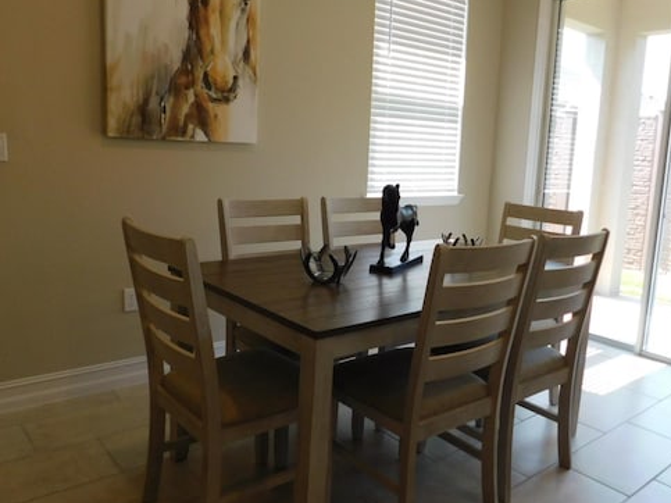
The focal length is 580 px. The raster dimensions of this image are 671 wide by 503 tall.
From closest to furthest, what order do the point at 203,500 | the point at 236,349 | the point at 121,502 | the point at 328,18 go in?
the point at 203,500
the point at 121,502
the point at 236,349
the point at 328,18

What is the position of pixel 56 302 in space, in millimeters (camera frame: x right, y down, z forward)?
(-1282, 233, 2794)

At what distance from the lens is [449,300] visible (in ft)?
5.46

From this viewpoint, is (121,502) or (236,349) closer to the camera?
(121,502)

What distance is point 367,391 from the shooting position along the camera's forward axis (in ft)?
6.32

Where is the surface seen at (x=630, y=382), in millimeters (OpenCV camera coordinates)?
(1698, 758, 3256)

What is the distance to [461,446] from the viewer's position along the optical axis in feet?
6.73

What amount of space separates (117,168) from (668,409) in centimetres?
301

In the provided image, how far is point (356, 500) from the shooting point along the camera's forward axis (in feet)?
6.91

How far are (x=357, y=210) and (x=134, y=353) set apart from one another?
53.5 inches

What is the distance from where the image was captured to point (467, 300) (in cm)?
170

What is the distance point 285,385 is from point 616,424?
177 centimetres

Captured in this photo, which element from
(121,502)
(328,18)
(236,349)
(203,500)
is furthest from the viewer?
(328,18)

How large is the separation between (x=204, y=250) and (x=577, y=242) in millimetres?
1957

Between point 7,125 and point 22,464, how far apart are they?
1.37 metres

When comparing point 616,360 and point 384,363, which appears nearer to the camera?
point 384,363

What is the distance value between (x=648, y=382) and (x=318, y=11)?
2.85 meters

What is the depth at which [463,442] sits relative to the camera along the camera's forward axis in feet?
6.80

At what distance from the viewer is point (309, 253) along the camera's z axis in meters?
2.15

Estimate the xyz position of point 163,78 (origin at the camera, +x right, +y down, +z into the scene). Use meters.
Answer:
(-0.82, -0.82, 2.83)

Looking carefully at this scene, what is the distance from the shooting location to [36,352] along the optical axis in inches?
110

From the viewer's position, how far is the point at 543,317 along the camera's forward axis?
6.72 ft
